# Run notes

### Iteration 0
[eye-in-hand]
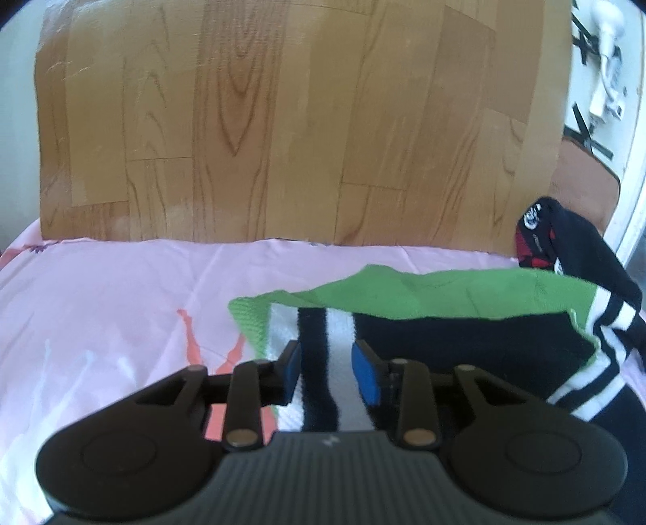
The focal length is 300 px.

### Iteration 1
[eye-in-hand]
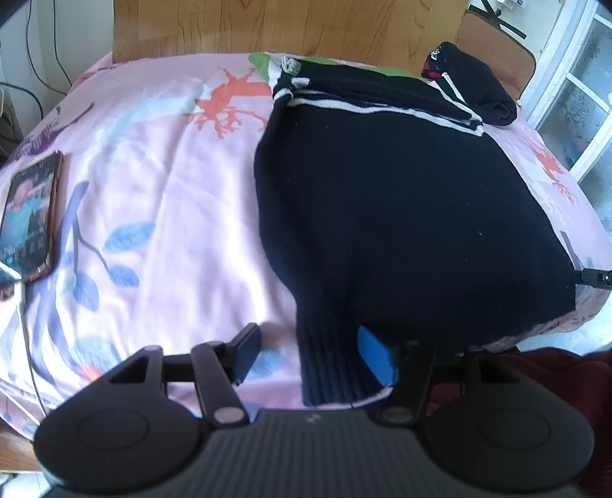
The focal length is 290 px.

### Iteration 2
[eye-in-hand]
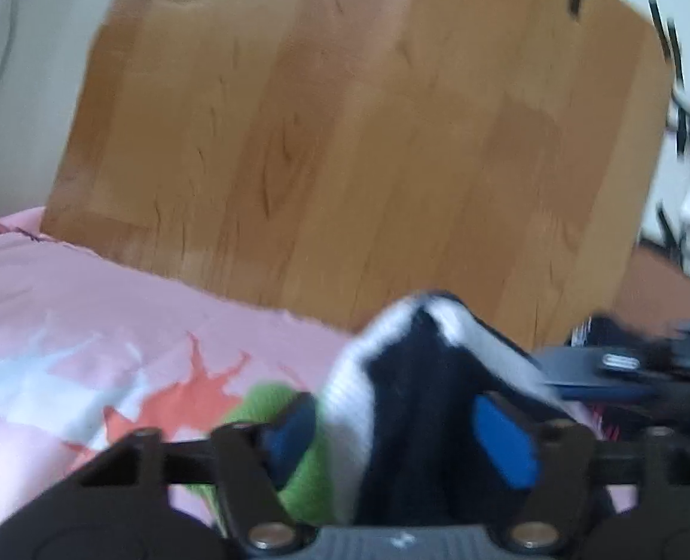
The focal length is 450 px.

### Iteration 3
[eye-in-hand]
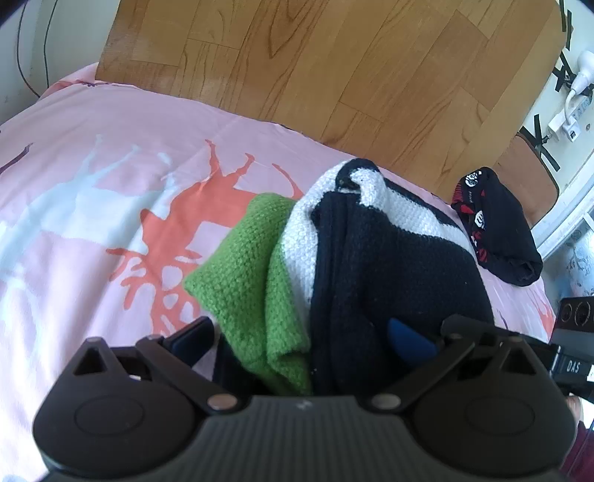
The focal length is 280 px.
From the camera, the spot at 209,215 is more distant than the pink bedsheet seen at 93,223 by 5.4cm.
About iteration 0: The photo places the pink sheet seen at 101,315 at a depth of 19.9cm.
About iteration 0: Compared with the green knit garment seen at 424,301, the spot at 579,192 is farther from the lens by 14.4cm.
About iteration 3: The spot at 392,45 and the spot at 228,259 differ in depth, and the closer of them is the spot at 228,259.
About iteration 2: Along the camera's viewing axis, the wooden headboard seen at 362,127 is 48.4cm out.
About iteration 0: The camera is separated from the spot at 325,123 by 30.2cm.
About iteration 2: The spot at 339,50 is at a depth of 45.8cm.
